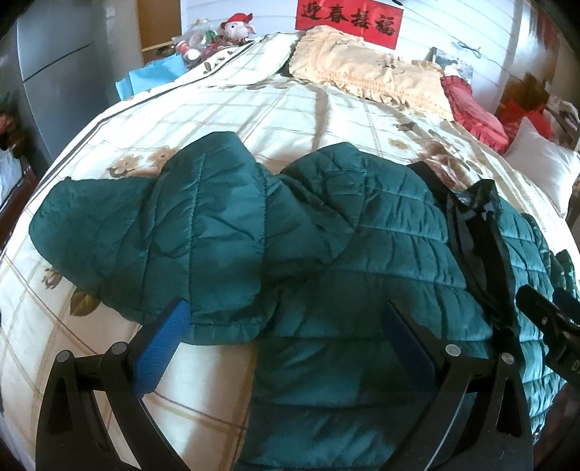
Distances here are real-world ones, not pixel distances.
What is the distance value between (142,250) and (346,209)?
182mm

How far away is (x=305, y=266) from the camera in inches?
6.34

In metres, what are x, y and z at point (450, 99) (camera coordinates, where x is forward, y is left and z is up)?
(0.653, -0.665, 0.566)

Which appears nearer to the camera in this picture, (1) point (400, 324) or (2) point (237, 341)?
(1) point (400, 324)

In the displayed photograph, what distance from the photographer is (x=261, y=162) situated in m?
0.29

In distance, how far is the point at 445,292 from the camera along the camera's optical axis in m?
0.16

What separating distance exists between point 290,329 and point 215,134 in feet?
0.55

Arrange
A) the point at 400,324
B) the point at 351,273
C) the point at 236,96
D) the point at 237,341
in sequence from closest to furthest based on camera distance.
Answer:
the point at 400,324
the point at 237,341
the point at 351,273
the point at 236,96

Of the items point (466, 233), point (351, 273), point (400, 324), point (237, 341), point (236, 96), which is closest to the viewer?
point (400, 324)

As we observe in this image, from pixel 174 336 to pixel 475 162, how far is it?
61.4 centimetres

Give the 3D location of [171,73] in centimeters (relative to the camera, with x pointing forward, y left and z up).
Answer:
(60.8, 42.8, 59.8)

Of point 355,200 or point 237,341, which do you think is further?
point 355,200

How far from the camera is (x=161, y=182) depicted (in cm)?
18.4

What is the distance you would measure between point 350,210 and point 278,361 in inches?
5.63

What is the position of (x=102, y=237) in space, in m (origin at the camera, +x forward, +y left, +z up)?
(0.175, 0.189, -0.001)

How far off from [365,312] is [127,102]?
2.088 ft

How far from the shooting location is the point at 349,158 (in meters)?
0.24

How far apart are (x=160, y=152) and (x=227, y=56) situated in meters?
0.63

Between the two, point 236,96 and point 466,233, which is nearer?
point 466,233

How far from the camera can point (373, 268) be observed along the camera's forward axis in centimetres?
17.0

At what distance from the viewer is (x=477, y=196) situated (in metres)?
0.26

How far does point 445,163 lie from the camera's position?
1.134 ft

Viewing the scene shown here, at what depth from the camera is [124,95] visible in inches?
24.07
